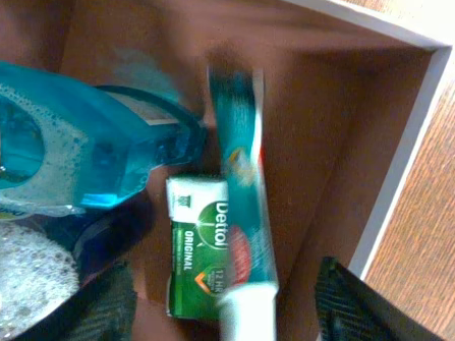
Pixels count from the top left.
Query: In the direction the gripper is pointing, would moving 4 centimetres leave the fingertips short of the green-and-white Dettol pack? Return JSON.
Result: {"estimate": true}
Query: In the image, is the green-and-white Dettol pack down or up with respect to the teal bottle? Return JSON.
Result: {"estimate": "down"}
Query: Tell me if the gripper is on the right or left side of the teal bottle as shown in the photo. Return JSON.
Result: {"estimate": "right"}
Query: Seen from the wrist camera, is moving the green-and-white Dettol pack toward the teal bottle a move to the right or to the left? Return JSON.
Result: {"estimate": "left"}
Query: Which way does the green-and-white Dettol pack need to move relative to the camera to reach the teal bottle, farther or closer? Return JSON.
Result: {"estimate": "closer"}
